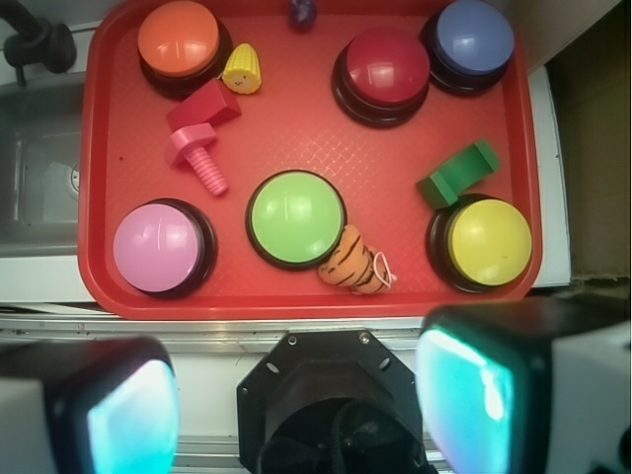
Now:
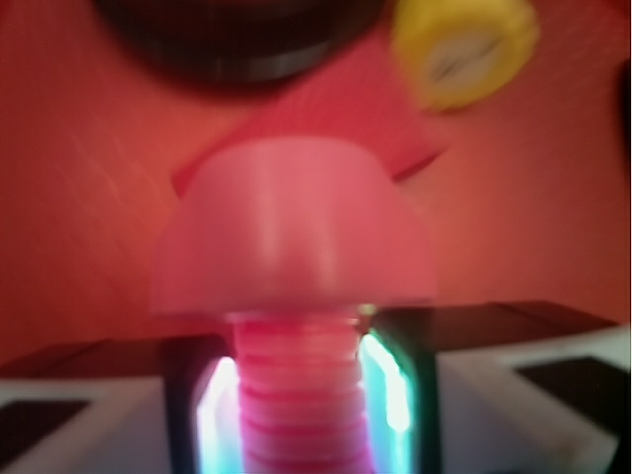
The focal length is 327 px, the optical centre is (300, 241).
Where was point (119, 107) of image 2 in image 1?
[154, 101]
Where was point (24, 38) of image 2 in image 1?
[120, 80]
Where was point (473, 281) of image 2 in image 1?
[273, 145]
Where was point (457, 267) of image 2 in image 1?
[266, 140]
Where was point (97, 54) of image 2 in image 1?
[145, 85]
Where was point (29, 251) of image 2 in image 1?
[131, 147]
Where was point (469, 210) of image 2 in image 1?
[270, 121]
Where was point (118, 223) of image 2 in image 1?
[157, 136]
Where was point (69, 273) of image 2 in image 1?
[143, 152]
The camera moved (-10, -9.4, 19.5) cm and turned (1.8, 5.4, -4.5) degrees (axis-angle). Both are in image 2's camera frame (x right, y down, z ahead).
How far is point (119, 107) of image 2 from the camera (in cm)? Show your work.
Match in image 1: (154, 101)
Lens distortion: too large to triangulate
Depth ≈ 9.0 cm
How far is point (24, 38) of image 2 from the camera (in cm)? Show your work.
Match in image 1: (120, 80)
Lens distortion: too large to triangulate
Depth ≈ 8.8 cm
